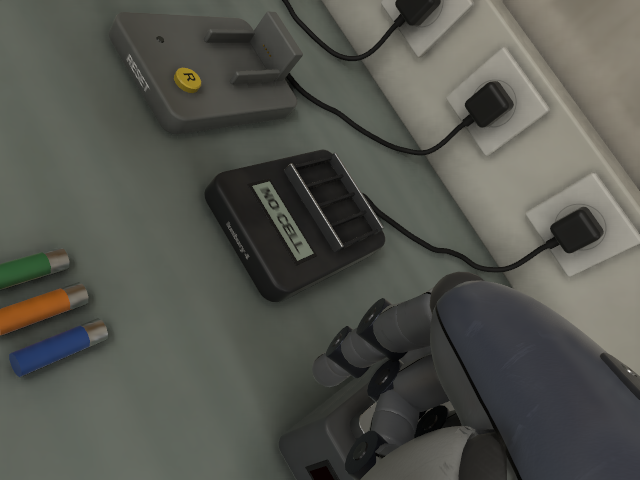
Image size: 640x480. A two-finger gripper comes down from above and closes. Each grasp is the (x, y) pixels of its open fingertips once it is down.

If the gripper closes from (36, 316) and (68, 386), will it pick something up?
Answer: Yes

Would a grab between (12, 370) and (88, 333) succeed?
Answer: No

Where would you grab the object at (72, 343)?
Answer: [[44, 320], [73, 377]]

